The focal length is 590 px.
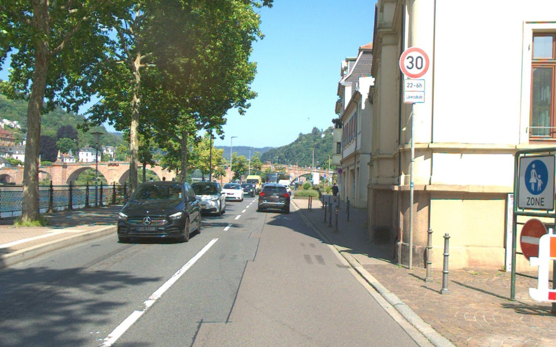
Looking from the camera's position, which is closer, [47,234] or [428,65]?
[428,65]

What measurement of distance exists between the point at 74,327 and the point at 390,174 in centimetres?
1140

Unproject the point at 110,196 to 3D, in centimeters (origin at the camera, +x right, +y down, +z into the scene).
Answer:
(-976, 128, 3466)

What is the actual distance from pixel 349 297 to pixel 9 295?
481cm

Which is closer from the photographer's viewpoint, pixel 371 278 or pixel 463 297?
pixel 463 297

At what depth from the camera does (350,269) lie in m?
11.8

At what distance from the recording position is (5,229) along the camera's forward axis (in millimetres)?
17181

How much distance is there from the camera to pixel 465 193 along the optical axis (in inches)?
457

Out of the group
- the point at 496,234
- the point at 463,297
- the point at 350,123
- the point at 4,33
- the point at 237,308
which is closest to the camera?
the point at 237,308

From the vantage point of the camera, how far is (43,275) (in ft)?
33.4

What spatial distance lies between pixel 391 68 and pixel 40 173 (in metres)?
11.1

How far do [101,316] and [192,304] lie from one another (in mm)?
1172

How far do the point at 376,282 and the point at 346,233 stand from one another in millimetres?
9961

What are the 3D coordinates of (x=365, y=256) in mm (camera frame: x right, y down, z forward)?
(1996, 1809, 13393)

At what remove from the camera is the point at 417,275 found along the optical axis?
1099 cm

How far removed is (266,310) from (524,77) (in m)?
6.90

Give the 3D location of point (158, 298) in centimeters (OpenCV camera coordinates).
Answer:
(-160, 159, 793)

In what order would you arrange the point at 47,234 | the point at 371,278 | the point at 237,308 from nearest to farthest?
1. the point at 237,308
2. the point at 371,278
3. the point at 47,234

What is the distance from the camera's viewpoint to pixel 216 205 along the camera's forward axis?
2746 centimetres

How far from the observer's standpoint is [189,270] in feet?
34.3

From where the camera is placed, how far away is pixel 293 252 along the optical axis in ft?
47.3

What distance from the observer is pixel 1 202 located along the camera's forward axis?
2076cm

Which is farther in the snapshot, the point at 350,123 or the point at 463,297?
the point at 350,123
